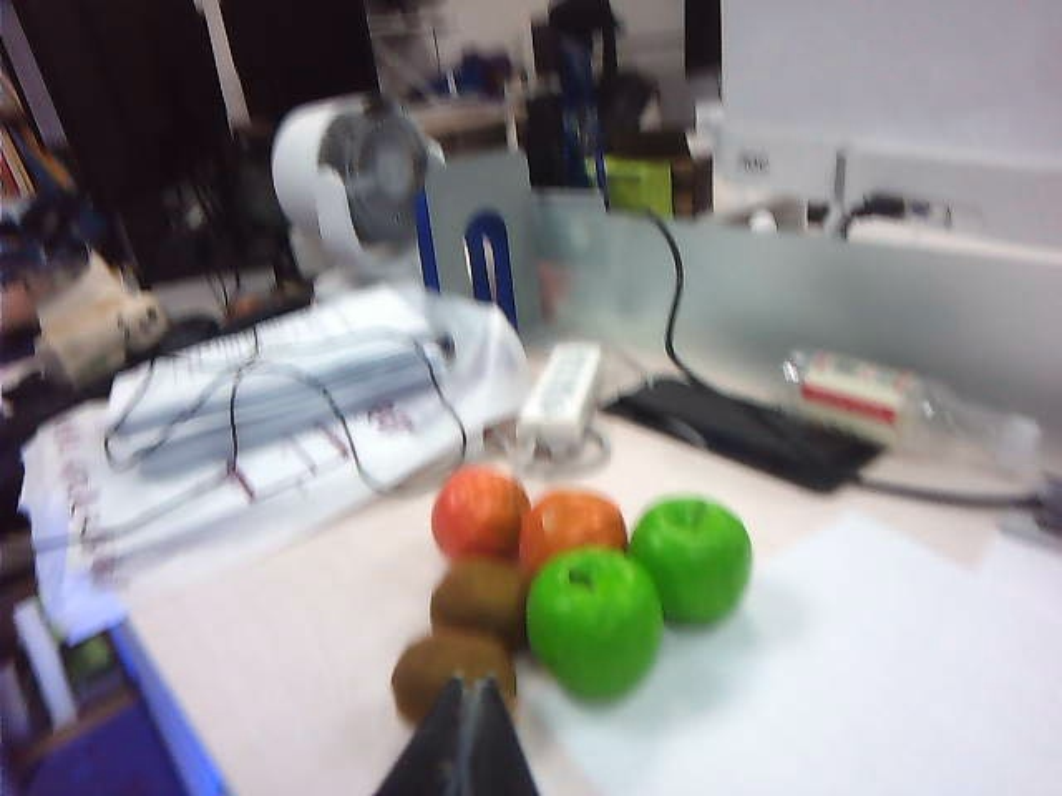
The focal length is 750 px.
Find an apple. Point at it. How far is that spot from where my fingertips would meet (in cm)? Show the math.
Where the fingertips would meet: at (470, 689), depth ≈ 9.6 cm
Apple: at (594, 617), depth ≈ 41.8 cm
Ahead = object depth - fingertip depth = 41.8 - 9.6 = 32.2 cm
Right of the fingertips ≈ 3.9 cm
Down from the fingertips ≈ 8.6 cm
Total distance = sqrt(ahead^2 + right^2 + down^2) = sqrt(32.2^2 + 3.9^2 + 8.6^2) = 33.6 cm
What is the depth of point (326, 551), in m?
0.615
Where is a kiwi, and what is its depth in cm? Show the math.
Location: (452, 654)
Edge pixels: (391, 683), (510, 661)
Span in the image = sqrt((510 - 391)^2 + (683 - 661)^2) = 121 px
Actual span ≈ 6.7 cm
Depth = focal length * actual span / span in the image = 750 * 6.7 / 121 = 41.5 cm
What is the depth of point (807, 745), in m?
0.404
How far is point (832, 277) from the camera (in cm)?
70.2
